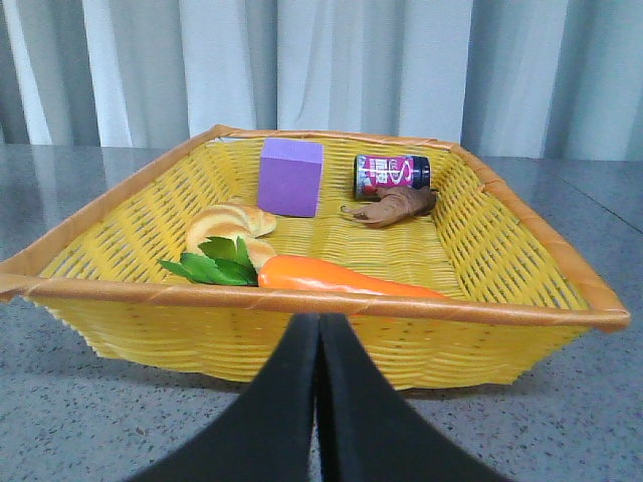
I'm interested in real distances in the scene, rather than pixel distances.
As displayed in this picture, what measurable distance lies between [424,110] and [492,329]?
0.556 m

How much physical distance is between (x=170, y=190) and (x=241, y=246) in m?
0.114

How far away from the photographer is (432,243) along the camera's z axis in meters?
0.442

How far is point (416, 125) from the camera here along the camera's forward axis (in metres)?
0.739

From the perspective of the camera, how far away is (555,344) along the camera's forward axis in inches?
9.11

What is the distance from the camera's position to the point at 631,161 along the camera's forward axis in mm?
757

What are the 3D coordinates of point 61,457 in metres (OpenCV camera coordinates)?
(-0.121, 0.108, 0.235)

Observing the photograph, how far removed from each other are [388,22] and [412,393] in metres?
0.575

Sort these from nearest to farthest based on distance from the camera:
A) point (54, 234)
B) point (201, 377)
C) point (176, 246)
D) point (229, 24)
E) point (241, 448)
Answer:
point (241, 448) → point (54, 234) → point (201, 377) → point (176, 246) → point (229, 24)

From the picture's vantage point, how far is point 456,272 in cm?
39.2

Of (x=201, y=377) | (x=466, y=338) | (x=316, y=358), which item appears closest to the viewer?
(x=316, y=358)

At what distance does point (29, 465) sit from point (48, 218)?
12.61 inches

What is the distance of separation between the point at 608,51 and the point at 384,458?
0.803m

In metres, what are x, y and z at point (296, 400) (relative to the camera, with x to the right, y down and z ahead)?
(-0.003, 0.026, 0.076)

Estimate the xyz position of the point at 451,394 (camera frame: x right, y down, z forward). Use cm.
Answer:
(7.4, 9.2, 27.6)

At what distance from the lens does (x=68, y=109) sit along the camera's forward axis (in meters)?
0.759

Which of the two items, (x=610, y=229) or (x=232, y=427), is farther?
(x=610, y=229)

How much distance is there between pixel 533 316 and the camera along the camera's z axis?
0.212m

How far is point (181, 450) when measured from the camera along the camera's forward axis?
0.204 ft

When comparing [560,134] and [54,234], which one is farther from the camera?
[560,134]

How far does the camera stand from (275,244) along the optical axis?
43.2 cm
